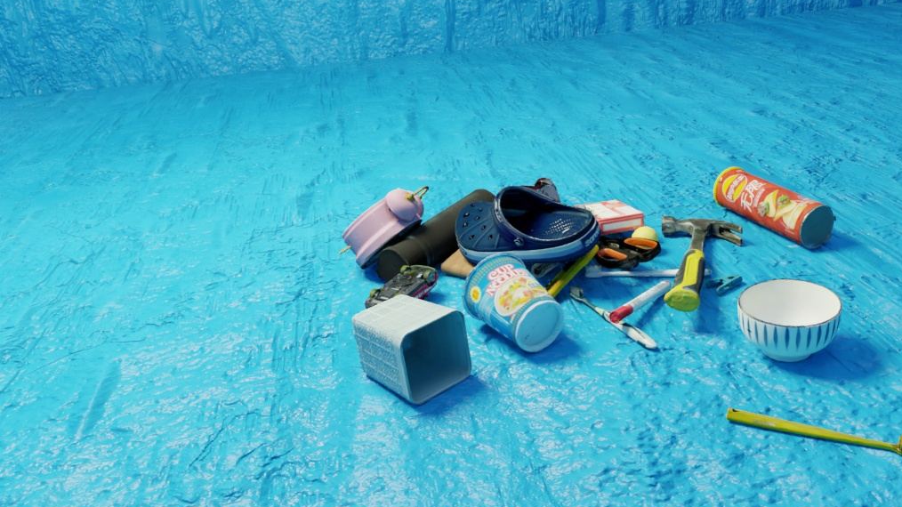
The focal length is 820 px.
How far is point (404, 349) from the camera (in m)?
0.901
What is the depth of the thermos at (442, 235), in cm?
126.8
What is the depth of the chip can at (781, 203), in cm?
128.8
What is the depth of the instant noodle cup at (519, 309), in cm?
101.7
